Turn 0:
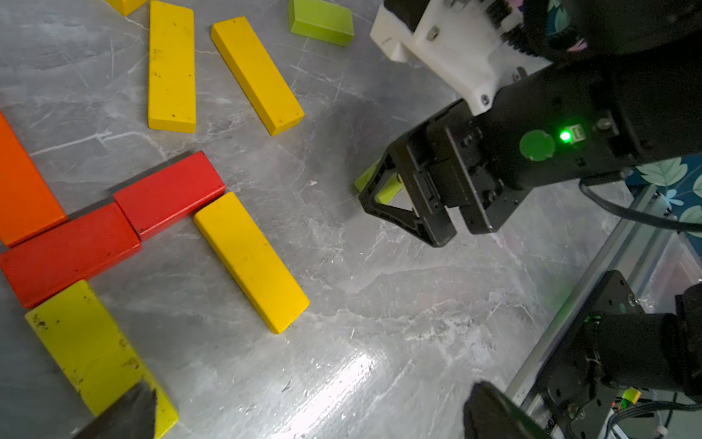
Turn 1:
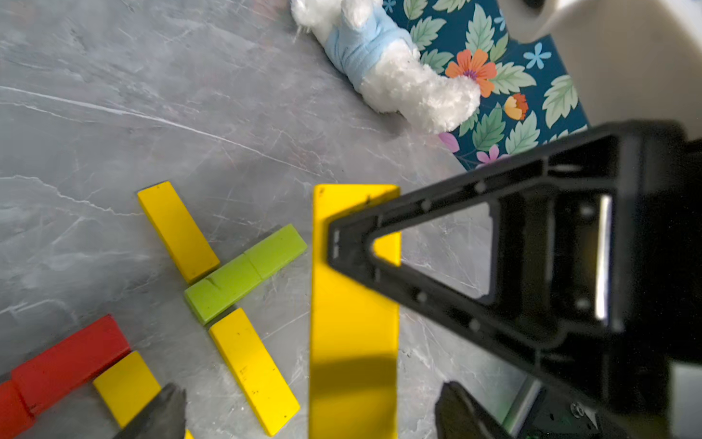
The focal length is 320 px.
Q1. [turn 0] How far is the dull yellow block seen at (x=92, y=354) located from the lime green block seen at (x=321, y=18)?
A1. ~29.4 cm

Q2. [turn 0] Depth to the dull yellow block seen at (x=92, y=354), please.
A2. ~15.5 cm

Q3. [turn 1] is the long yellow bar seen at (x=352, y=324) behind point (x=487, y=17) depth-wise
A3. no

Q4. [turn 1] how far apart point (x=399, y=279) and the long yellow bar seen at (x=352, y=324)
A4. ~2.4 cm

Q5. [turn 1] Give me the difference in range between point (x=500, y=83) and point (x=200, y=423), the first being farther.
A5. ~31.3 cm

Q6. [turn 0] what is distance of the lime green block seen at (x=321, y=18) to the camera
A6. ~29.2 cm

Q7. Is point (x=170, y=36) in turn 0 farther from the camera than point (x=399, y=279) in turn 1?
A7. yes

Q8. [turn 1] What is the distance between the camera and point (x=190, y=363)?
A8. ~24.5 cm

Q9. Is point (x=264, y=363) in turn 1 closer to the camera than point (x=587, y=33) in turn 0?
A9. no

